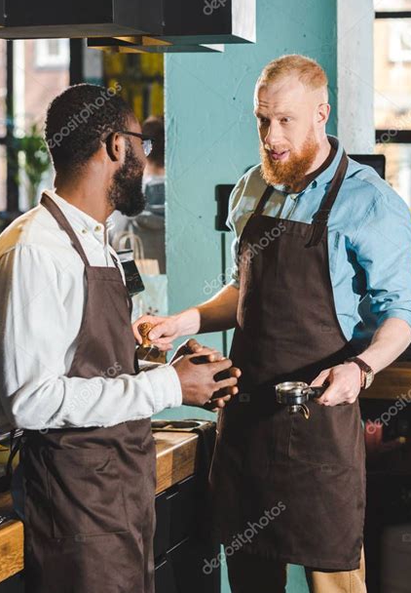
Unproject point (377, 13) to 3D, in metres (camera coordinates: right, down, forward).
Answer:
(0.84, -1.38, 5.13)

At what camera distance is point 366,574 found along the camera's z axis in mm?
3477

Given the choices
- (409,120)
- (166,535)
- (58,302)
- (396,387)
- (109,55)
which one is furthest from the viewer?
(109,55)

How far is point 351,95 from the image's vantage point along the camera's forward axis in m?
3.41

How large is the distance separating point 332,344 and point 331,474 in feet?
1.04

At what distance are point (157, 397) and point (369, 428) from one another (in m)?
1.68

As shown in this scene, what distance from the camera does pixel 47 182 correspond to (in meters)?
8.04

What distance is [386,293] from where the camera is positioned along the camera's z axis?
253 cm

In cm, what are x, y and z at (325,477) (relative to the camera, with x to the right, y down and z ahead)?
(29, 44, 257)

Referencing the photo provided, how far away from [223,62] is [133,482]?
66.6 inches

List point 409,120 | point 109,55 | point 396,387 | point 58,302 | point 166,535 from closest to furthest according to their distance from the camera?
point 58,302 < point 166,535 < point 396,387 < point 409,120 < point 109,55

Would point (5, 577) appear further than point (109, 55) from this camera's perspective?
No

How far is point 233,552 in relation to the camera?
106 inches

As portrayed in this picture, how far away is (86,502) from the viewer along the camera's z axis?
2010 millimetres

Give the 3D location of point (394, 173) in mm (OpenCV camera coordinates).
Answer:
(908, -590, 5054)

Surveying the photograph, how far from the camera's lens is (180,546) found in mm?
2668

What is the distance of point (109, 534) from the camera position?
2049 mm

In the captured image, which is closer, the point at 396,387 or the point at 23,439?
the point at 23,439

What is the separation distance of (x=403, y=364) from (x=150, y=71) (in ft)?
14.5

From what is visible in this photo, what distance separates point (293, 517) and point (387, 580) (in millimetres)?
985

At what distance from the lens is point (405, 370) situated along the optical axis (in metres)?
3.23

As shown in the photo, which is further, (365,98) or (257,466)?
(365,98)

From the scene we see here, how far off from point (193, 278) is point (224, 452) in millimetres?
917
